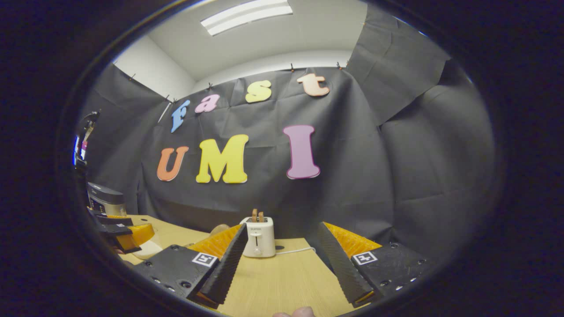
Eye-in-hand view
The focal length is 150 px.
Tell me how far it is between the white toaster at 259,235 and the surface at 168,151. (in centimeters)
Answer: About 107.6 cm
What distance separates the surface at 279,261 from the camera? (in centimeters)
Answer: About 42.5 cm
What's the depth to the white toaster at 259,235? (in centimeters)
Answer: About 44.4 cm
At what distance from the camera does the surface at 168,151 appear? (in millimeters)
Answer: About 927 mm
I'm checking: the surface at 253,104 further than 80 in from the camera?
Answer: No
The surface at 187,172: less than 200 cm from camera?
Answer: Yes
